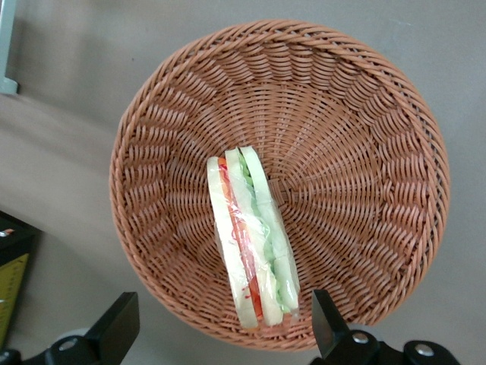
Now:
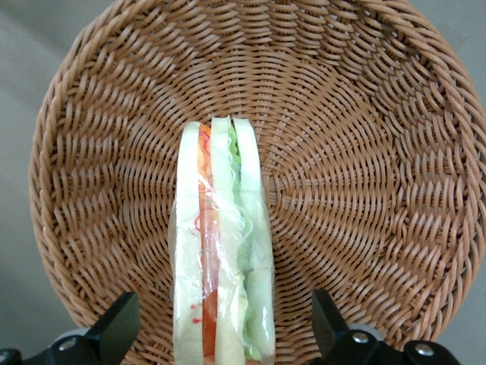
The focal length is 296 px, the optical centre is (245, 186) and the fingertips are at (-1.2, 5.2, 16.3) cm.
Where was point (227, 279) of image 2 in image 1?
[260, 268]
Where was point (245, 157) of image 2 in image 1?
[255, 178]
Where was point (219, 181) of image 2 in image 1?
[241, 201]
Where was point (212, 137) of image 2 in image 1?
[228, 167]
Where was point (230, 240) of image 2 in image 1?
[257, 242]
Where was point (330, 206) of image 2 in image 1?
[330, 191]
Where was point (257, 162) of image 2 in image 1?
[264, 178]
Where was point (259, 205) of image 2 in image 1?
[271, 213]
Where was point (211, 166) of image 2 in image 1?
[233, 191]
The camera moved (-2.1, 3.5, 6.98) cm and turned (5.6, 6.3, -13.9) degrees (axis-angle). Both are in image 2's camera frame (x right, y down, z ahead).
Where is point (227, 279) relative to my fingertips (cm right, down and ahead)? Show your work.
In image 1: (260, 268)
Lens distortion: small
Without the rotation = (260, 268) rotated by (-5.6, -6.3, 13.9) degrees = (203, 298)
Parallax in x = 203 - 227 = -24 px
Pixels from centre = 203 - 245 = -42 px
Depth = (focal length × move right - pixels from centre × move ahead) / parallax = (296 × (-2.1) - (-42) × 6.98) / (-24) = (-621.6 - (-293.16)) / (-24) = -328.44 / (-24) = 13.7 cm
Right of the camera = (x - centre x) × depth / focal length = (227 - 245) × 13.7 / 296 = -0.8 cm
Down from the camera = (y - centre y) × depth / focal length = (279 - 186) × 13.7 / 296 = 4.3 cm
Offset = (right, down, depth) - fingertips = (-0.8, 4.3, 13.7) - (-1.2, 5.2, 16.3) = (0.4, -0.9, -2.6) cm
Between the fingers? maybe
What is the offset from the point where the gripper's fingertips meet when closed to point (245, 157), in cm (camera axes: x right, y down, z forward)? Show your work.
In image 1: (255, 178)
Lens distortion: small
Without the rotation = (255, 178) rotated by (-5.6, -6.3, 13.9) degrees = (221, 205)
Parallax in y = 205 - 157 = 48 px
Pixels from centre = 205 - 186 = 19 px
Depth = (focal length × move down - pixels from centre × move ahead) / parallax = (296 × 3.5 - 19 × 6.98) / 48 = (1036 - 132.62) / 48 = 903.38 / 48 = 18.8 cm
Right of the camera = (x - centre x) × depth / focal length = (245 - 245) × 18.8 / 296 = 0.0 cm
Down from the camera = (y - centre y) × depth / focal length = (157 - 186) × 18.8 / 296 = -1.8 cm
Offset = (right, down, depth) - fingertips = (0.0, -1.8, 18.8) - (-1.2, 5.2, 16.3) = (1.2, -7.0, 2.5) cm
Between the fingers? no
